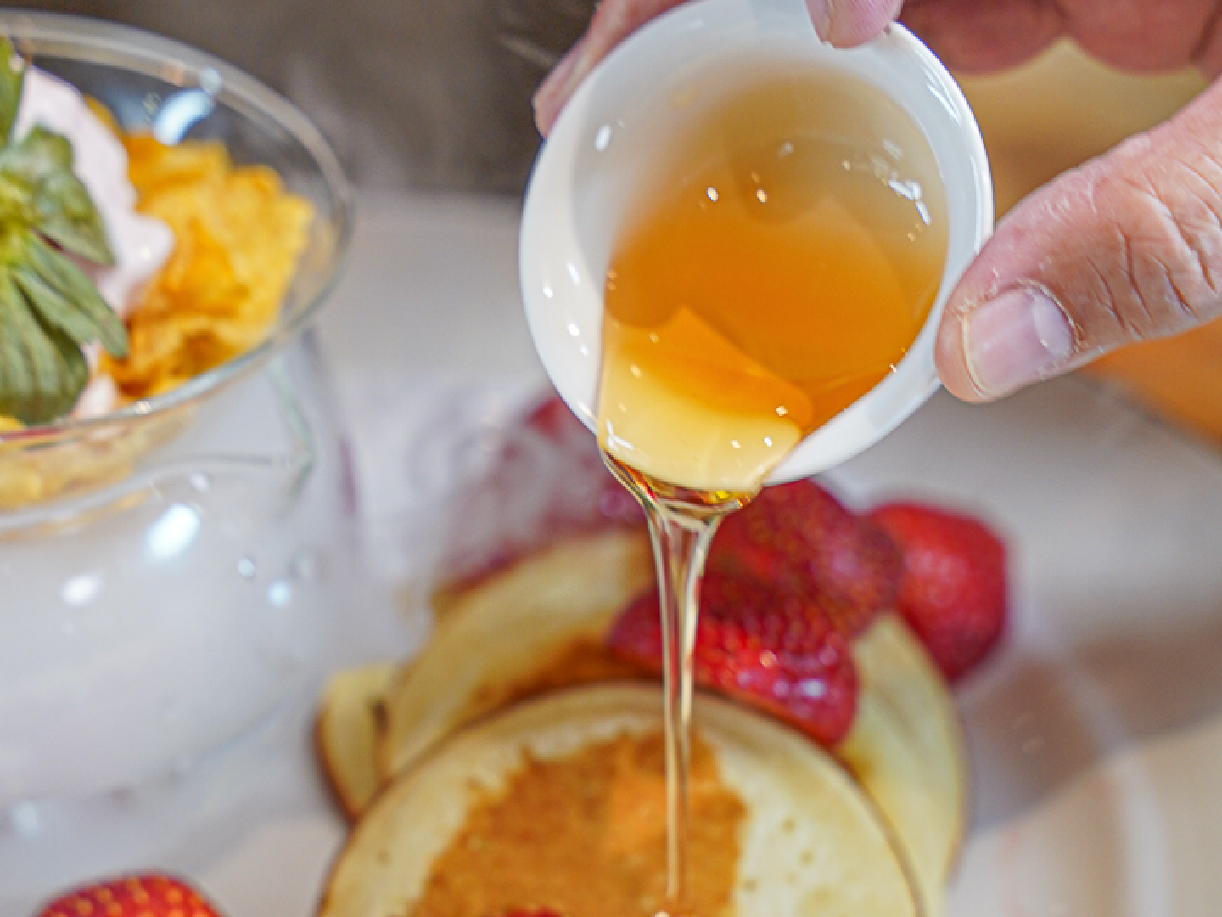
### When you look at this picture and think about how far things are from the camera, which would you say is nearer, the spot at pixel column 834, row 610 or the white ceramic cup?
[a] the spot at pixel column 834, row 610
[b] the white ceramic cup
[b] the white ceramic cup

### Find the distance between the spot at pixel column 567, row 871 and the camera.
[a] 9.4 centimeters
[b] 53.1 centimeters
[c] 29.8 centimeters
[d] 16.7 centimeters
[c] 29.8 centimeters

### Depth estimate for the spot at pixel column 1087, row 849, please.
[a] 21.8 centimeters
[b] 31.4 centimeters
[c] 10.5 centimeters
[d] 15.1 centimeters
[b] 31.4 centimeters

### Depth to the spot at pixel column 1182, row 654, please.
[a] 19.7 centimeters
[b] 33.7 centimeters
[b] 33.7 centimeters

